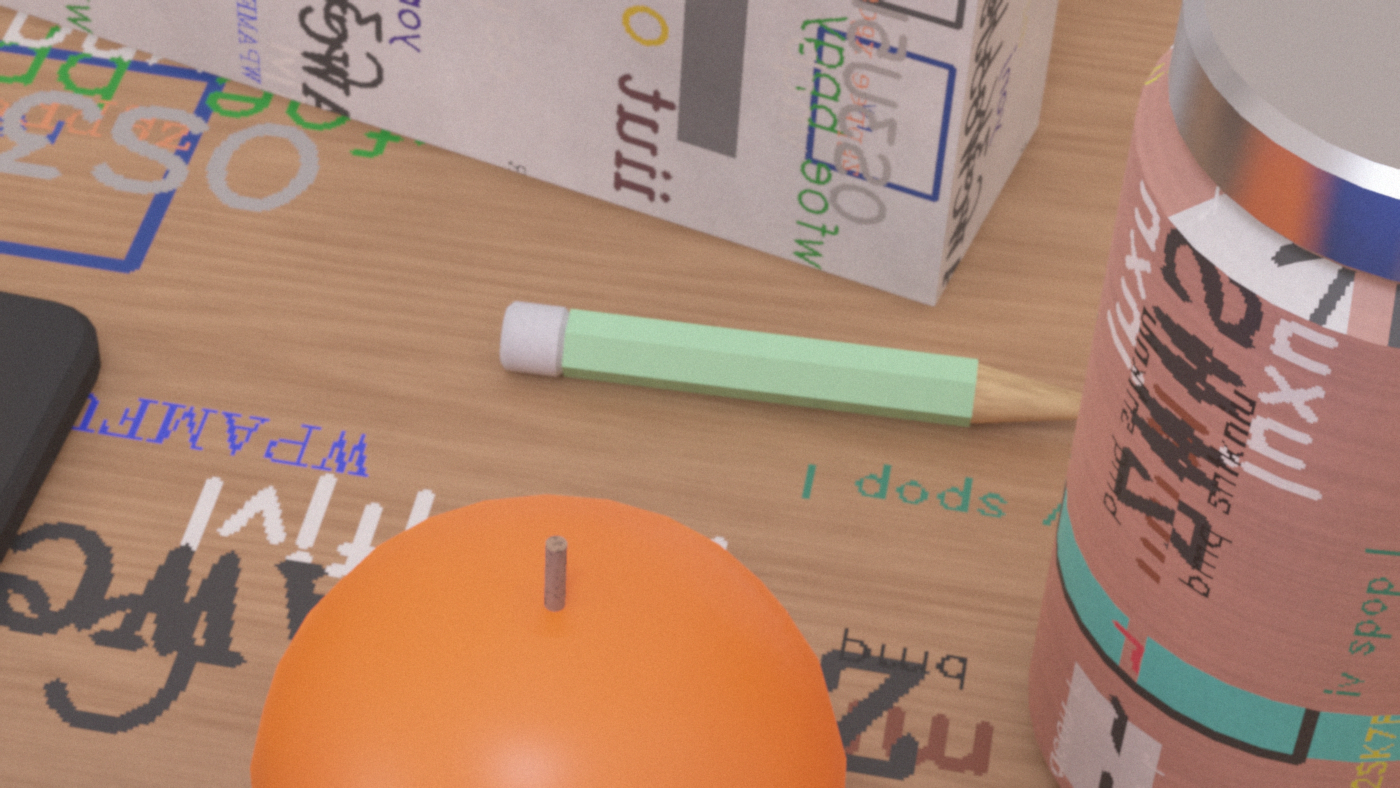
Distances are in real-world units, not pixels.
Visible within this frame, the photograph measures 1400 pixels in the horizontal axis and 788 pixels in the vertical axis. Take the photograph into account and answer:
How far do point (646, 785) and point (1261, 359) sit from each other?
0.084 meters

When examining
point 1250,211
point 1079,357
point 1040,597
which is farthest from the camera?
point 1079,357

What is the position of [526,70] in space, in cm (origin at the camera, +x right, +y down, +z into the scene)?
(-2.8, -5.2, 49.6)

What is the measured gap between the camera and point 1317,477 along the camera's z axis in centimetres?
35.0

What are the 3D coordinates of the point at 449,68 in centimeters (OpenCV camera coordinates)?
(-4.1, -5.3, 50.2)

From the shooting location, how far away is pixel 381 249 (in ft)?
1.630

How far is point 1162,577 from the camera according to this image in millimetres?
375

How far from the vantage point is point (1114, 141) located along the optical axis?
0.527m

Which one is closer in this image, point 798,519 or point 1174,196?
point 1174,196

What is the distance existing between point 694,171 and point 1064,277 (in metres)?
0.063

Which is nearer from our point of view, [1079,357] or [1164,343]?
[1164,343]

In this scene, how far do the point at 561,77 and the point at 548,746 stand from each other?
176mm

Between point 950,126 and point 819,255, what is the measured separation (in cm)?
3.9

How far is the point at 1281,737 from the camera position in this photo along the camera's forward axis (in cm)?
38.0

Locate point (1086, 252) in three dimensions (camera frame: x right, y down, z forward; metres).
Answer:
(0.064, -0.023, 0.505)

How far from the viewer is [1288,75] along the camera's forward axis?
33.5 centimetres

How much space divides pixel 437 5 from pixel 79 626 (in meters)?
0.122

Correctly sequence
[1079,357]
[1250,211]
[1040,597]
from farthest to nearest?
[1079,357]
[1040,597]
[1250,211]

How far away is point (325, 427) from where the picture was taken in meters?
0.467

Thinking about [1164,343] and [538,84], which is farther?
[538,84]

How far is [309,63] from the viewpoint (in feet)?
1.689

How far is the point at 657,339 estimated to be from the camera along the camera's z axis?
0.470 meters
